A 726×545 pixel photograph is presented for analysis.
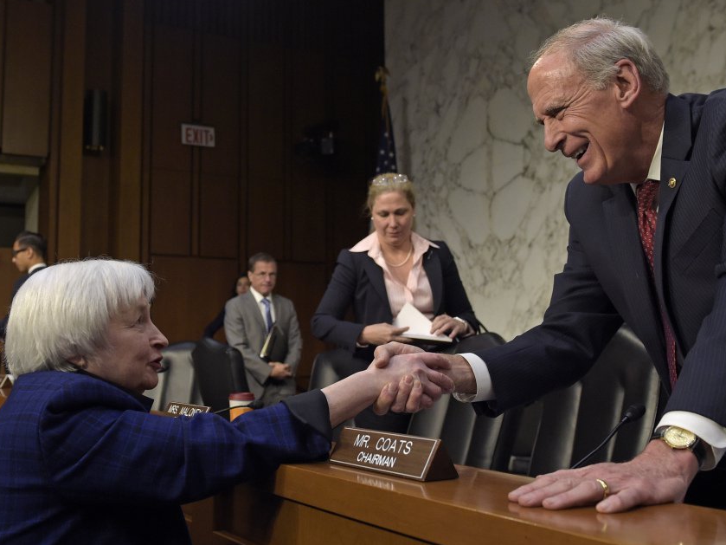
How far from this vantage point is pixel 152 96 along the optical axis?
32.3ft

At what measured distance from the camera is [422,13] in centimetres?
728

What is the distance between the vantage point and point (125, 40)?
9.58 meters

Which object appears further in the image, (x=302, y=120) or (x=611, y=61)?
(x=302, y=120)

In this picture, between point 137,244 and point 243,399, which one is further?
point 137,244

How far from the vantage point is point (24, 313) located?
1727 millimetres

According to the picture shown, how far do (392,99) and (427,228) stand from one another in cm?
137

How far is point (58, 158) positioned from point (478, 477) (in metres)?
8.69

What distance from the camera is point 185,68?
10074 millimetres

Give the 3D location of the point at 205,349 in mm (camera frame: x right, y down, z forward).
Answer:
(-668, 327, 3750)

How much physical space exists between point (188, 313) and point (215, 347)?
20.6 ft

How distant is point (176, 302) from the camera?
386 inches

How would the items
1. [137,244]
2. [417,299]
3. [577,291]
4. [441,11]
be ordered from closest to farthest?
[577,291], [417,299], [441,11], [137,244]

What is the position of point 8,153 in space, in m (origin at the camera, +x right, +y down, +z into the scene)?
(-3.67, -1.23, 9.18)

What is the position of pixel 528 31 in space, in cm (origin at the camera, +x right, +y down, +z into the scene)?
(115, -167, 609)

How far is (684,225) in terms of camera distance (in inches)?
62.9

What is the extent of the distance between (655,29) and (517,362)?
3.82 metres

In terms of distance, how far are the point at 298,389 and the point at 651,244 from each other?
281 inches

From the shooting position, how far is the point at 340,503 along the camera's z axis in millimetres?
1388

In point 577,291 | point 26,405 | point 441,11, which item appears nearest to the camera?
point 26,405

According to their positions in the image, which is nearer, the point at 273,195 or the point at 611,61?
the point at 611,61

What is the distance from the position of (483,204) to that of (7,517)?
5151 millimetres

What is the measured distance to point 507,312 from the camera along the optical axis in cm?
599
